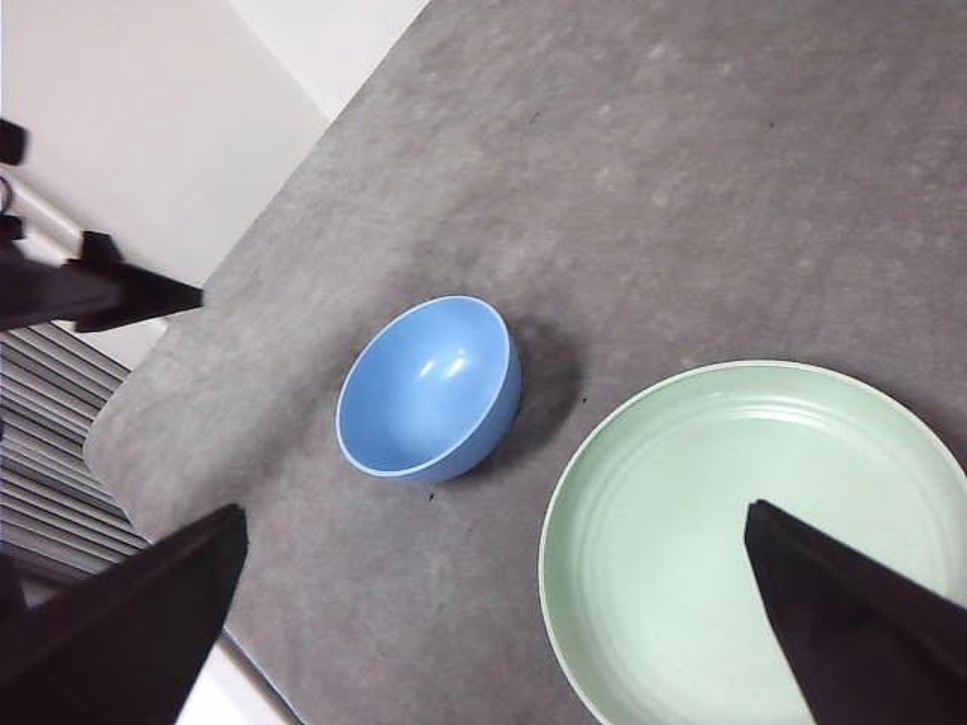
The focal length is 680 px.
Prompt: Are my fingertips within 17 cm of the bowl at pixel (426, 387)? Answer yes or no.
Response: No.

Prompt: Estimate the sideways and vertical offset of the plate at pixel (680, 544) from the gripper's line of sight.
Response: Aligning the claw with the plate at pixel (680, 544) in the end effector's frame takes 9.5 cm right and 14.3 cm down.

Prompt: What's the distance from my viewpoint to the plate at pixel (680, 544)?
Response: The plate at pixel (680, 544) is at a depth of 35.1 cm.

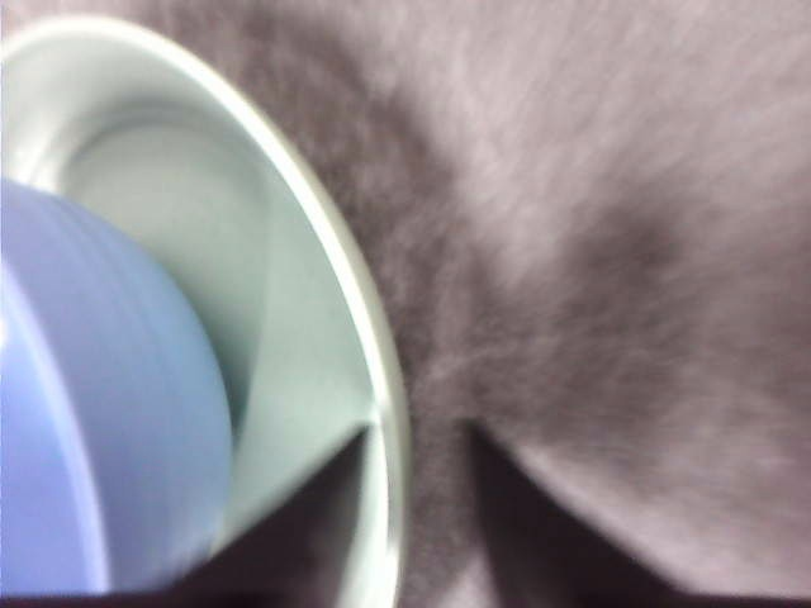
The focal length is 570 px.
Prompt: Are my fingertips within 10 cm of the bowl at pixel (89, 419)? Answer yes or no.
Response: Yes.

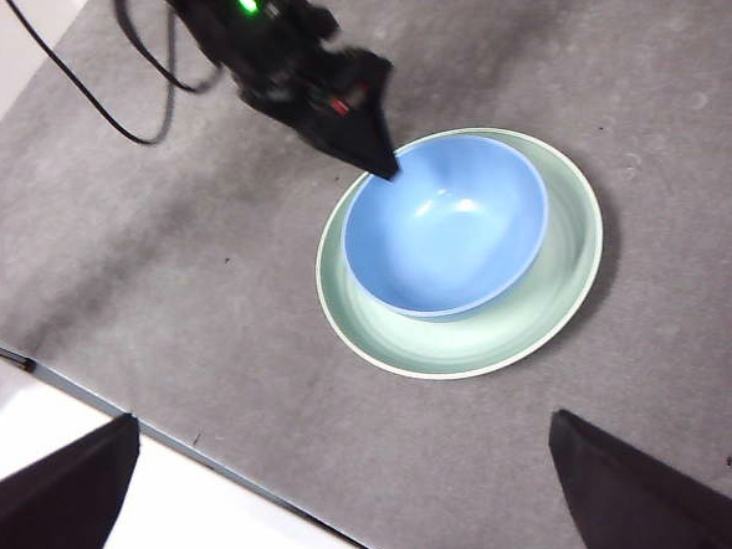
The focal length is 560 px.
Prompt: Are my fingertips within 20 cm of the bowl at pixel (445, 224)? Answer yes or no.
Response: No.

